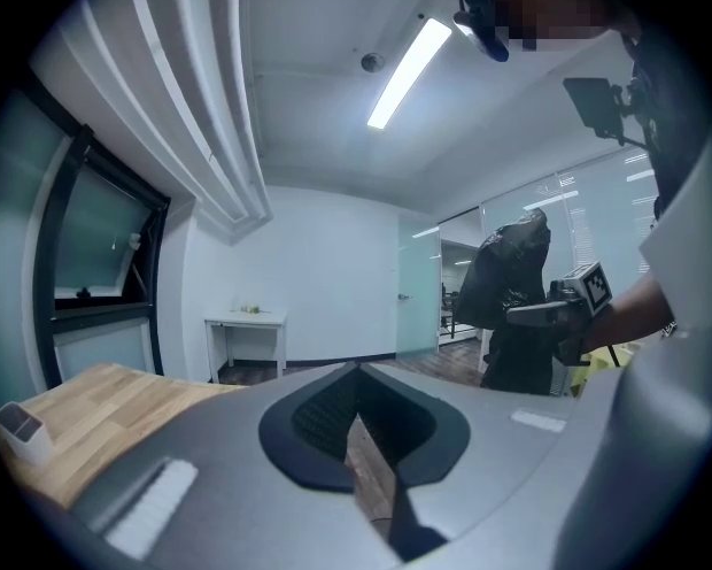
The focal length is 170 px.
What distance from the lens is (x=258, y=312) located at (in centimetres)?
207.9

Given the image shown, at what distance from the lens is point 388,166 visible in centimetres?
265.7

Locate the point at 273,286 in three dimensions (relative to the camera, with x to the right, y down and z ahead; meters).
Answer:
(-1.089, 0.027, 2.174)

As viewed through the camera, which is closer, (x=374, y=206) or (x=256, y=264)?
(x=256, y=264)

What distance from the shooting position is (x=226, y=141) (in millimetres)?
810

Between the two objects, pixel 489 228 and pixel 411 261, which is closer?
pixel 489 228

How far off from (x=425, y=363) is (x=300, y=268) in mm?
2322

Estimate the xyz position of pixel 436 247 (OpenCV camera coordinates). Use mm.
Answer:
(1473, -674, 2950)

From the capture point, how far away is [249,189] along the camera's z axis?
5.200 feet

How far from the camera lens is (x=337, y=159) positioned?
248.2cm

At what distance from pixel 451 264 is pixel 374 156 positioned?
102.18 inches

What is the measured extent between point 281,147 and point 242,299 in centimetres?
237.9

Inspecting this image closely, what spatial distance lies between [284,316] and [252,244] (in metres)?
1.080

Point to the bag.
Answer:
(512, 299)

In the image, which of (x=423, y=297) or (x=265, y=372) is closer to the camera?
(x=265, y=372)

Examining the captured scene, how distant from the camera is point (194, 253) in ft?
3.896

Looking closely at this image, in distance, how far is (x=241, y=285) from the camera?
2.047 m

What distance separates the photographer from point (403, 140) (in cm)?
208.2
